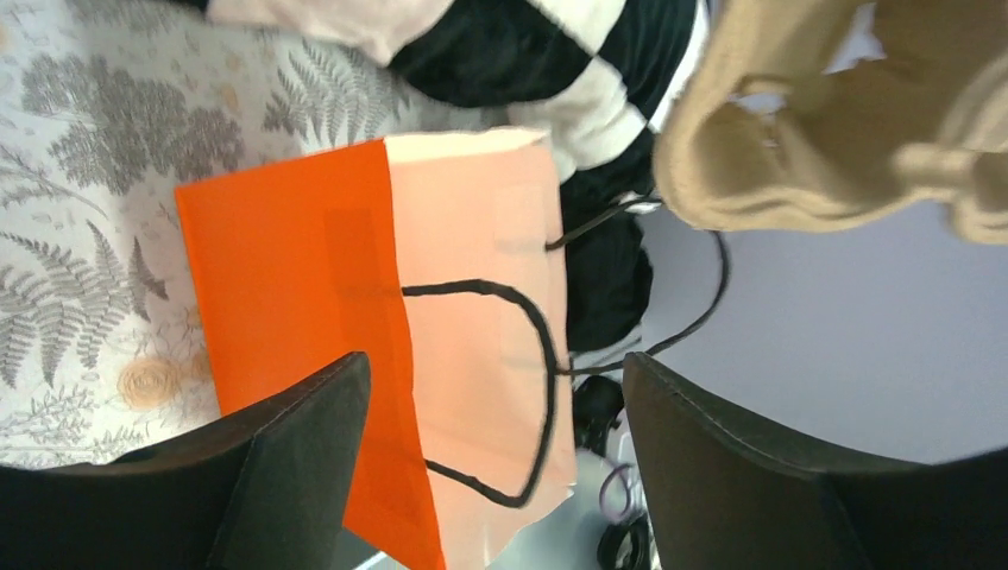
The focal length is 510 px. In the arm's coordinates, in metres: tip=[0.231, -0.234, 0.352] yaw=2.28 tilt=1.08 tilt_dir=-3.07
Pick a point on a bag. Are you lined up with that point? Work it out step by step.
Bag: at (347, 240)
Spot straight below the gripper: (161, 291)
Gap right in the image ≈ 0.018 m
Gap up in the image ≈ 0.035 m
Image right, in the arm's axes = (cos(yaw), sin(yaw)) = (cos(2.28), sin(2.28)) = (-0.651, 0.759)
Image up, in the arm's axes = (-sin(yaw), cos(yaw)) = (-0.759, -0.651)
Move = gap right * image right + gap up * image up = 0.018 * (-0.651, 0.759) + 0.035 * (-0.759, -0.651) = (-0.038, -0.009) m
Target = tip + move = (0.231, -0.234) + (-0.038, -0.009) = (0.193, -0.243) m
Distance to move = sqrt((-0.038)^2 + (-0.009)^2) = 0.039 m
Lined up (within 0.02 m)? 0.039 >= 0.02, so no
